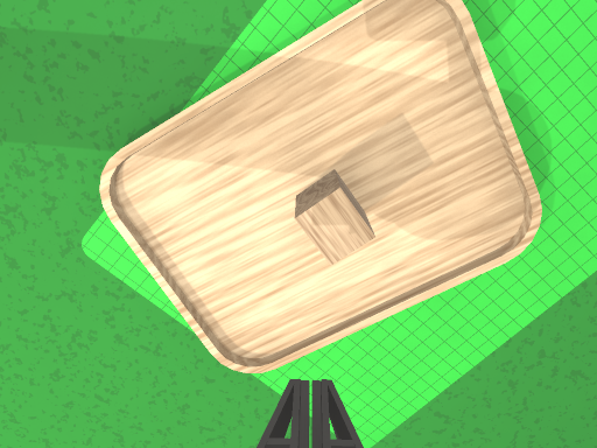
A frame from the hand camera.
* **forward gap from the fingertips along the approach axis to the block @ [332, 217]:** 5 inches
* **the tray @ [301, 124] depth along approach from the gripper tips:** 7 inches
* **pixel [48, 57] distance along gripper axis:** 7 inches
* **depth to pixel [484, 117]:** 10 inches
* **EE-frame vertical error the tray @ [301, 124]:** up: 2 inches
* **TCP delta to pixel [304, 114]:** left: 0 inches, then up: 2 inches, then forward: 7 inches
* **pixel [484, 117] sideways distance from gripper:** right: 4 inches
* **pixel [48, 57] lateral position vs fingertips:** left: 6 inches
